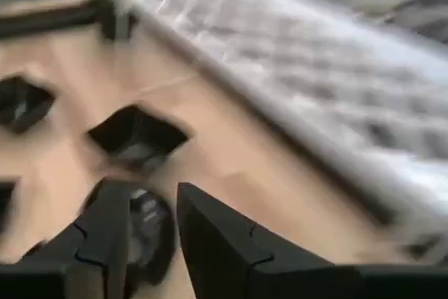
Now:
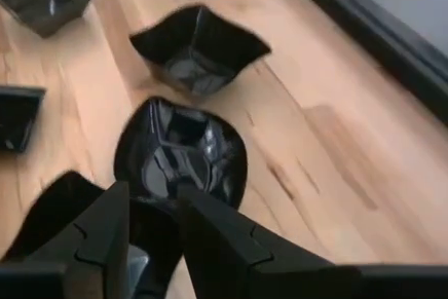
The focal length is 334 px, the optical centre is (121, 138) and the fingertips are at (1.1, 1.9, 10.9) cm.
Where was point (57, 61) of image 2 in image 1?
[27, 154]
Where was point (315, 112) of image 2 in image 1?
[235, 177]
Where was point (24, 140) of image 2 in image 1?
[1, 222]
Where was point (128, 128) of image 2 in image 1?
[87, 204]
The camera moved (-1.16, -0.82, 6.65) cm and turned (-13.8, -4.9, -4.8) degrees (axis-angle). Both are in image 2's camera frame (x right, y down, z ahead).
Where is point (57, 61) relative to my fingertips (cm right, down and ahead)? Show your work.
In image 1: (27, 154)
Lens distortion: small
Corrected for the turn = (27, 154) rotated by (13.8, 4.9, 4.8) degrees = (58, 66)
Shift in y = 66 - 61 = 5 px, too small to triangulate
Depth by eye ≈ 31.0 cm
Right of the camera = (x - centre x) × depth / focal length = (57 - 121) × 31.0 / 334 = -5.9 cm
Down from the camera = (y - centre y) × depth / focal length = (61 - 138) × 31.0 / 334 = -7.1 cm
Offset = (right, down, depth) - fingertips = (-5.9, -7.1, 31.0) - (1.1, 1.9, 10.9) = (-7.0, -9.0, 20.1) cm
Between the fingers? no
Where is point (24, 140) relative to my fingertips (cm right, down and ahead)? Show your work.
In image 1: (1, 222)
Lens distortion: small, but there's too little parallax to triangulate reliably
Depth by eye ≈ 25.0 cm
Right of the camera = (x - centre x) × depth / focal length = (24 - 121) × 25.0 / 334 = -7.3 cm
Down from the camera = (y - centre y) × depth / focal length = (140 - 138) × 25.0 / 334 = 0.1 cm
Offset = (right, down, depth) - fingertips = (-7.3, 0.1, 25.0) - (1.1, 1.9, 10.9) = (-8.4, -1.8, 14.1) cm
Between the fingers? no
